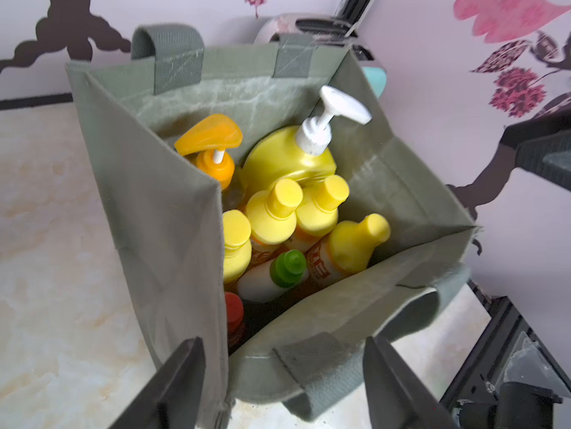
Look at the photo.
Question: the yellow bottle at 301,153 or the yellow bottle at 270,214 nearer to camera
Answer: the yellow bottle at 270,214

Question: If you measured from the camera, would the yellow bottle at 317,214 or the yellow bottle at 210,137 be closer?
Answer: the yellow bottle at 210,137

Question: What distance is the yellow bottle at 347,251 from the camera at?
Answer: 29.2 centimeters

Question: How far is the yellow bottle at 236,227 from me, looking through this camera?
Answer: 21.7 centimeters

